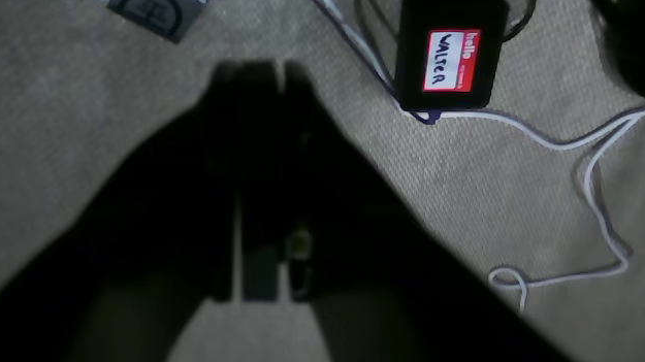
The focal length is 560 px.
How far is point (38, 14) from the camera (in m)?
0.66
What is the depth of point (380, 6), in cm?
62.8
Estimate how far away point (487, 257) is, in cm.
91.9
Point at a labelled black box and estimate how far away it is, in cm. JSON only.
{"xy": [449, 51], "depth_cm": 56.8}
